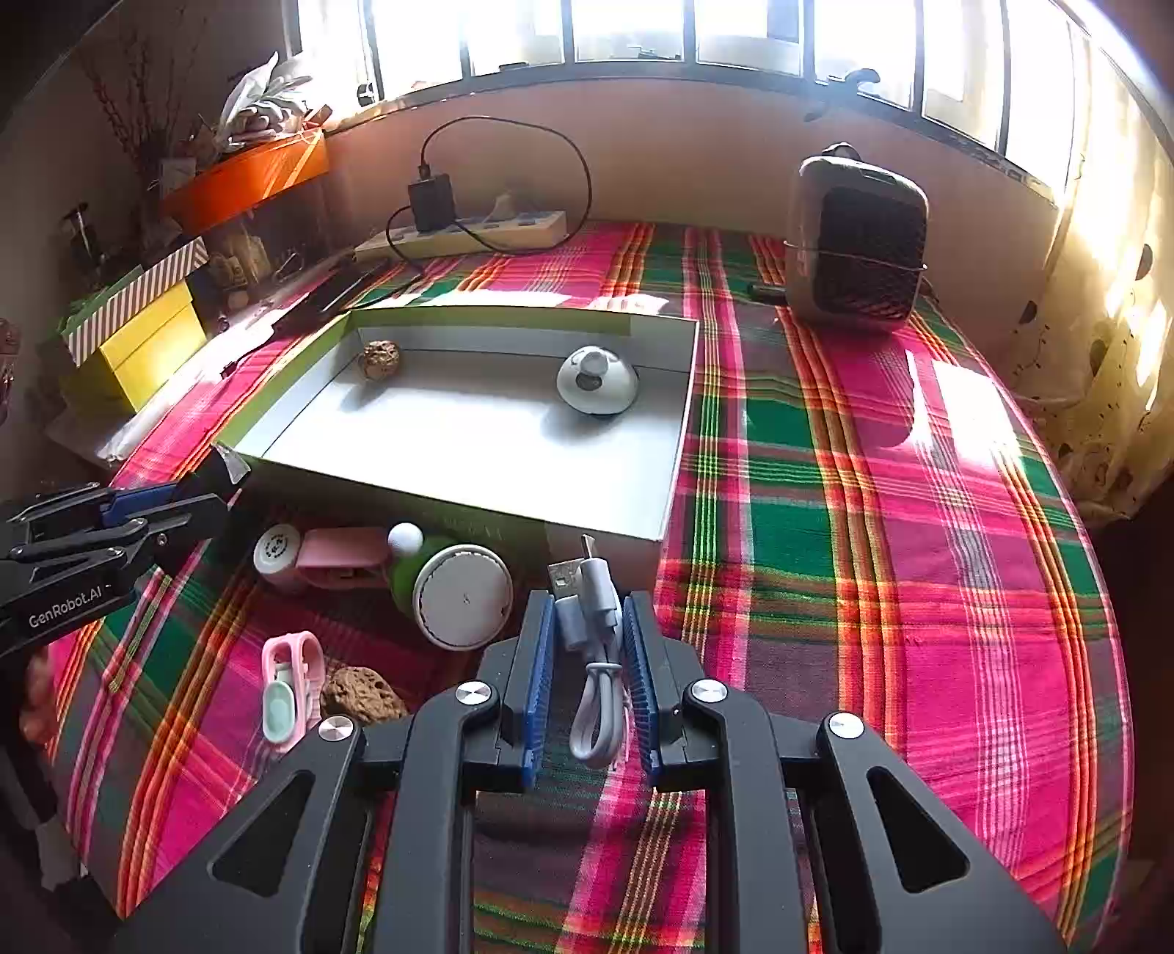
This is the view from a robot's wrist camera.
the depth move for the plaid cloth at pixel (878,548) to reach the walnut at pixel (360,693), relative to the camera, is closer
The walnut at pixel (360,693) is the target; the vertical direction the plaid cloth at pixel (878,548) needs to travel in the image is down.
the location of the plaid cloth at pixel (878,548) relative to the white domed knob toy at pixel (596,382), in camera left/right, up/down, forward/back: 0.124 metres right, 0.080 metres down and 0.053 metres back
Horizontal move in the image needed to bring the white domed knob toy at pixel (596,382) to the walnut at pixel (360,693): left.
In the camera's frame, moving the small heater at pixel (858,246) to where the white domed knob toy at pixel (596,382) is takes 0.186 metres left, 0.118 metres down and 0.019 metres back.
